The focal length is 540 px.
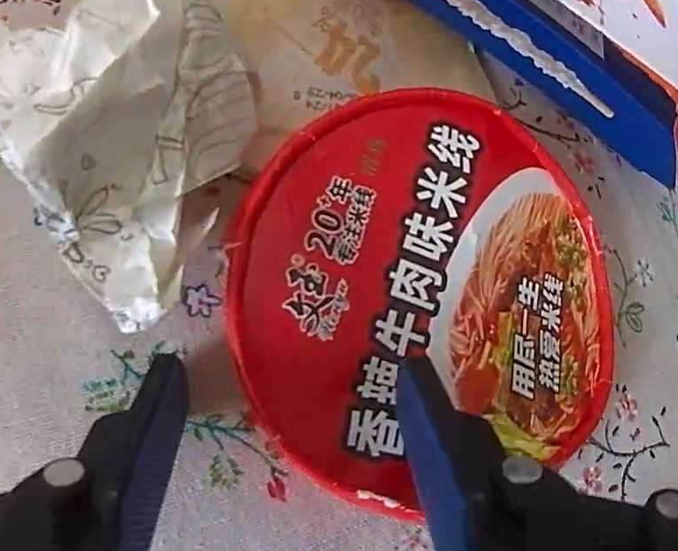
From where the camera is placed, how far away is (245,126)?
0.395 feet

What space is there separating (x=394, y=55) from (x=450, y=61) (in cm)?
2.5

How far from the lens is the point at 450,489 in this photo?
0.272ft

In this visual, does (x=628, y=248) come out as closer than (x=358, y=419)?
No

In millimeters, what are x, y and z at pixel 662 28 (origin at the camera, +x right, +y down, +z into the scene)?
(95, -68, 123)

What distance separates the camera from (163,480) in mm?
94

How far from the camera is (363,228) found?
0.135 metres

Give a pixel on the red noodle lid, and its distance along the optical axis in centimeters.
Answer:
[419, 297], 13.7 centimeters

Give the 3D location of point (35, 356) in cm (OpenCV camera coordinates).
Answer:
(-7.3, 2.1, 11.6)

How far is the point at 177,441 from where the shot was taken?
10.7cm

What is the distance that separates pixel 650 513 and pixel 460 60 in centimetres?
16.0

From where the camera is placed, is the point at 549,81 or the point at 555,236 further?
the point at 549,81

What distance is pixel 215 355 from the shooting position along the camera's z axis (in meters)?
0.130

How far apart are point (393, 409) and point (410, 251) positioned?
4.0 centimetres

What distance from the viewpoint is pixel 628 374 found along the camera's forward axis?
0.536ft

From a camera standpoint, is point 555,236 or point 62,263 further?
point 555,236

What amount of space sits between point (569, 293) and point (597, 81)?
0.077 meters

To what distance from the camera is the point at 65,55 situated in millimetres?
91
